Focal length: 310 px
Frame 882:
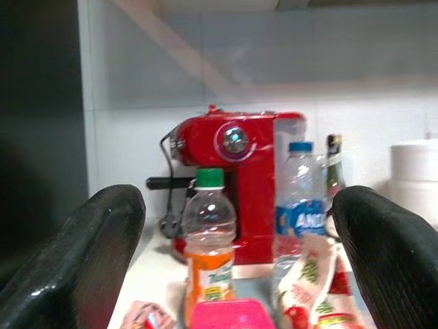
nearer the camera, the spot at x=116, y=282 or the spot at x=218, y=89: the spot at x=116, y=282
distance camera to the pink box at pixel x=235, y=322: 9.6 inches
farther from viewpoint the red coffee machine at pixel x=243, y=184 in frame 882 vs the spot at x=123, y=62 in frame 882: the spot at x=123, y=62 in frame 882
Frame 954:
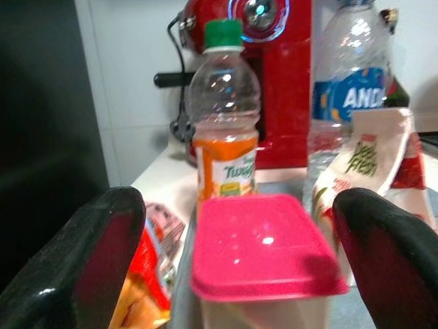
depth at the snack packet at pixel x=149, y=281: 6.1 inches
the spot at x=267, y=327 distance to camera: 5.6 inches
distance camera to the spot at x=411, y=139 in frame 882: 32.3 inches
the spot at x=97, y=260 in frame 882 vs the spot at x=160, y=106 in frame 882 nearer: the spot at x=97, y=260 in frame 882
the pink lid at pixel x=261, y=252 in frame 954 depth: 6.0 inches
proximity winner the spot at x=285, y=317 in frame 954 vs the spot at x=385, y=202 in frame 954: the spot at x=385, y=202 in frame 954
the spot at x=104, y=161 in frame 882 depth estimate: 30.3 inches
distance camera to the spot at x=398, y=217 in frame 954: 2.9 inches
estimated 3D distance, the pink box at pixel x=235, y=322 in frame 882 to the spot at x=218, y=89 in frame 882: 25.4 inches
